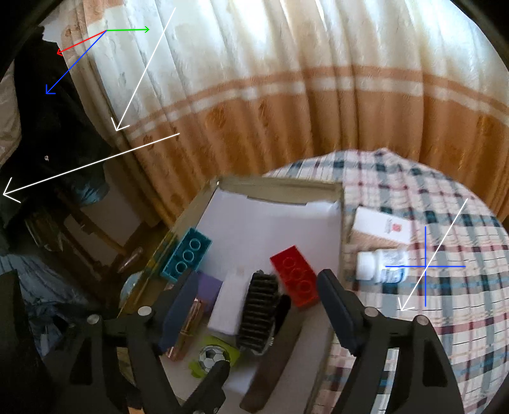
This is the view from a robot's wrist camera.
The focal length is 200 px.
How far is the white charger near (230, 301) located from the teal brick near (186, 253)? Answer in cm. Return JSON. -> {"result_cm": 8.2}
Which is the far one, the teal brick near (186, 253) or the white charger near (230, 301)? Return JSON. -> {"result": "teal brick"}
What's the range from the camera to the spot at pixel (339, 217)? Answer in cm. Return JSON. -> {"result_cm": 23.5}
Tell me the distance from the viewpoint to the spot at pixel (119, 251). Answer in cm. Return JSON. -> {"result_cm": 76.7}
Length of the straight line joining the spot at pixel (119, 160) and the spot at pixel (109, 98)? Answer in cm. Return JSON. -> {"result_cm": 40.9}
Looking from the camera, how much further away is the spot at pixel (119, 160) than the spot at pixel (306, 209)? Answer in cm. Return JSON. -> {"result_cm": 63.4}
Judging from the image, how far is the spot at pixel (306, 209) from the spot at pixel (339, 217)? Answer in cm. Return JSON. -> {"result_cm": 5.0}
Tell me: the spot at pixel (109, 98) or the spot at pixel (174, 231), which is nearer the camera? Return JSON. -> {"result": "spot at pixel (174, 231)"}
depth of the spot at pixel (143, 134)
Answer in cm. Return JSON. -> {"result_cm": 72.4}
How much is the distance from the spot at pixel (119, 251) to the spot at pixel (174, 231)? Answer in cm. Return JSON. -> {"result_cm": 78.5}
